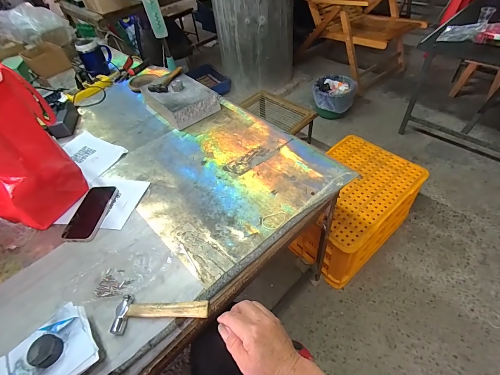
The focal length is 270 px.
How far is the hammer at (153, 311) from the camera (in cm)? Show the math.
Edge pixels: (113, 321), (208, 301)
True size parallel to the image plane ≈ 16.0 cm
Size in the image = √((208 − 113)² + (321 − 301)²) = 97 px
Depth = focal length × true size ÷ size in the image = 270 × 16.0 ÷ 97 = 44.5 cm
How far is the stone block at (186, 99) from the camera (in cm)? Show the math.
Edge pixels: (140, 88), (220, 108)
True size parallel to the image plane ≈ 26.2 cm
Size in the image = √((220 − 140)² + (108 − 88)²) = 82 px
Depth = focal length × true size ÷ size in the image = 270 × 26.2 ÷ 82 = 86.3 cm
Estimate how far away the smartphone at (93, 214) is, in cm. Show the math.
Edge pixels: (108, 186), (74, 242)
True size parallel to the image plane ≈ 14.7 cm
Size in the image = √((108 − 74)² + (242 − 186)²) = 66 px
Depth = focal length × true size ÷ size in the image = 270 × 14.7 ÷ 66 = 60.1 cm
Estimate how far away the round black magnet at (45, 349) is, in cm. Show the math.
Edge pixels: (27, 351), (62, 351)
True size parallel to the image plane ≈ 5.0 cm
Size in the image = 62 − 27 = 35 px
Depth = focal length × true size ÷ size in the image = 270 × 5.0 ÷ 35 = 38.6 cm
